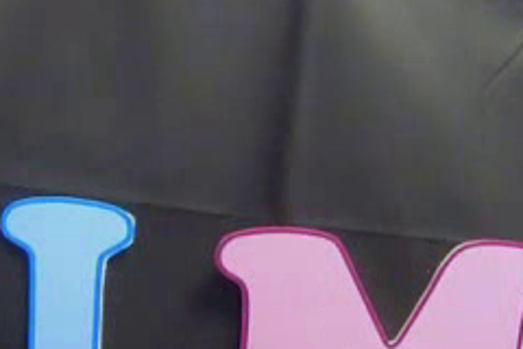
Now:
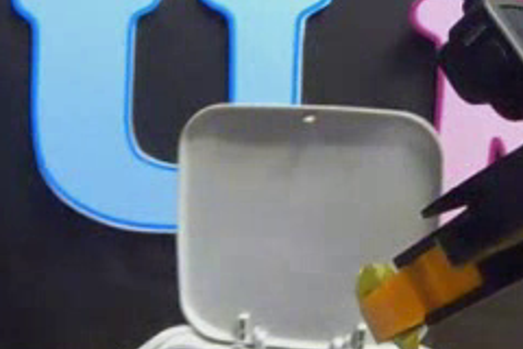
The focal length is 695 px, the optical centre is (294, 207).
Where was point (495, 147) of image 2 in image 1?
out of view
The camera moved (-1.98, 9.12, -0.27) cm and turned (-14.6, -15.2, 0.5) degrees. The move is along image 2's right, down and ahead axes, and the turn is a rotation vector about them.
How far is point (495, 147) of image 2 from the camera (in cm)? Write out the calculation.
Same point in image 1: out of view, so can't triangulate
Depth ≈ 68.1 cm
